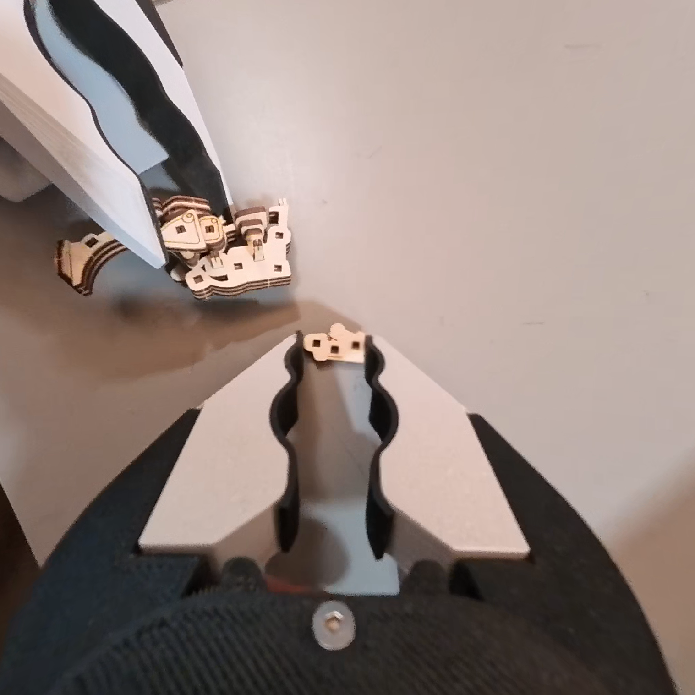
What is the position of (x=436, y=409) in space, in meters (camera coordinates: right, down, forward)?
(0.023, 0.016, 0.094)

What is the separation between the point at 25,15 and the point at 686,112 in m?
0.273

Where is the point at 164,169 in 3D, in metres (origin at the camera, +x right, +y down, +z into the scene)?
(-0.088, -0.085, 0.180)

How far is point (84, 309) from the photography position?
160mm

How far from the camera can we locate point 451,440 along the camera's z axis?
0.276 feet

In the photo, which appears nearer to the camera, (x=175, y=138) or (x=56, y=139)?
(x=56, y=139)

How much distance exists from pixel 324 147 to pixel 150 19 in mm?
81

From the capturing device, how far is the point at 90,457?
14.4 centimetres

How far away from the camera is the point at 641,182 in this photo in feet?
0.602

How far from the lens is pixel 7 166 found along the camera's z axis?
13.1cm

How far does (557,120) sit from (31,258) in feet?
0.843

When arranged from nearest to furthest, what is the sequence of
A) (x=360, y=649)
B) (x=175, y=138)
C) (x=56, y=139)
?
(x=360, y=649) < (x=56, y=139) < (x=175, y=138)

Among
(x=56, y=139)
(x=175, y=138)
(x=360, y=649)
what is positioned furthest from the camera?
(x=175, y=138)

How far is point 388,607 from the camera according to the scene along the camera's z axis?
0.050 meters

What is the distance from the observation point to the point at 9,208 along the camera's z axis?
172 millimetres

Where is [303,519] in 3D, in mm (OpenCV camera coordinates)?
(-17, 68, 140)

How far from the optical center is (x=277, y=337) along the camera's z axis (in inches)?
6.29

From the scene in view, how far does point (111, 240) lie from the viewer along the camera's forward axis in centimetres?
14.0

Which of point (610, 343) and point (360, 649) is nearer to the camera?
point (360, 649)

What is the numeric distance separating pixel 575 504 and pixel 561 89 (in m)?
0.198

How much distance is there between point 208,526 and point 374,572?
0.318 feet

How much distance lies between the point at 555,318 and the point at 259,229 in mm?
131

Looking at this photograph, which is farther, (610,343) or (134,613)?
(610,343)
